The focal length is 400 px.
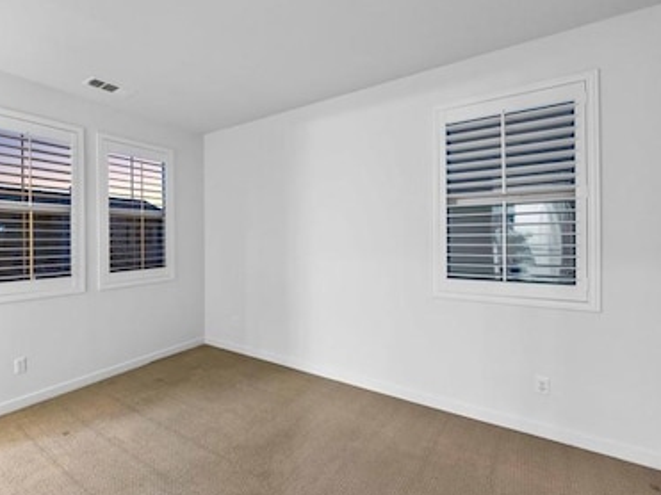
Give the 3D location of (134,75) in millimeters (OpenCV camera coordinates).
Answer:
(-1568, -1364, 2866)

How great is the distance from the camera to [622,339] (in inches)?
113

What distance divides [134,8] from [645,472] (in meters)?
3.88

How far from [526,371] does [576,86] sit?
1871mm

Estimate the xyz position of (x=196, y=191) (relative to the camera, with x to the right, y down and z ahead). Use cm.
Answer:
(-165, -68, 454)

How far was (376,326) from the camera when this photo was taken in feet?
12.0

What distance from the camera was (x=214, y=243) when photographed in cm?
461

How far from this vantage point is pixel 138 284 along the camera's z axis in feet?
12.3

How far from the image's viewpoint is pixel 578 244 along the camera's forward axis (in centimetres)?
296

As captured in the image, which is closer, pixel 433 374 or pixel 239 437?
pixel 239 437

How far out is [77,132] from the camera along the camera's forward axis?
3.08 metres

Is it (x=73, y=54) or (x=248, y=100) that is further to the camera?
(x=248, y=100)

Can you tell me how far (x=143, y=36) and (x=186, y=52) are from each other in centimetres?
34

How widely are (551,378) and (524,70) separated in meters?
2.06

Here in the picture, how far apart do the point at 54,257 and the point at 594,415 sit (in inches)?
157

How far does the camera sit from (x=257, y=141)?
4275 millimetres

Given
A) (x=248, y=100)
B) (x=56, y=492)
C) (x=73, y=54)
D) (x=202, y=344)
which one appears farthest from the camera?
(x=202, y=344)

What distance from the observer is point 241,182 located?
440 cm

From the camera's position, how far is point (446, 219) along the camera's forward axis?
335 cm

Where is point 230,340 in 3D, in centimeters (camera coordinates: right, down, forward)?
(-122, 108, 450)

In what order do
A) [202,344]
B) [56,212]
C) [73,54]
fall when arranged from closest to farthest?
1. [73,54]
2. [56,212]
3. [202,344]

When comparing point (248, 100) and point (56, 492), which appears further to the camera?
point (248, 100)

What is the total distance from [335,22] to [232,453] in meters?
2.73
